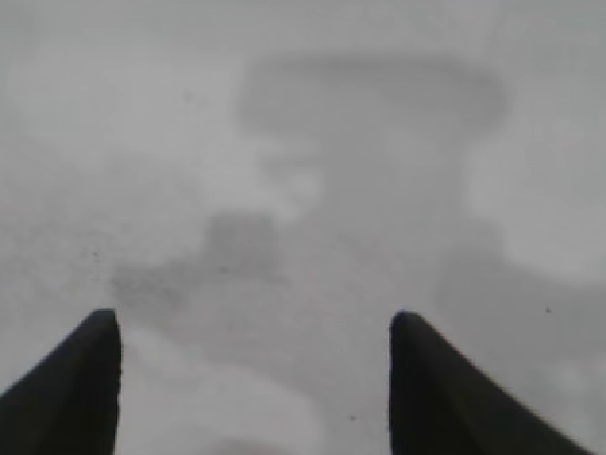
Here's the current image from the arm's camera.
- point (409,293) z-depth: 0.225 metres
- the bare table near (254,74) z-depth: 0.222 metres
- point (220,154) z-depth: 0.226 metres
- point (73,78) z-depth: 0.229 metres
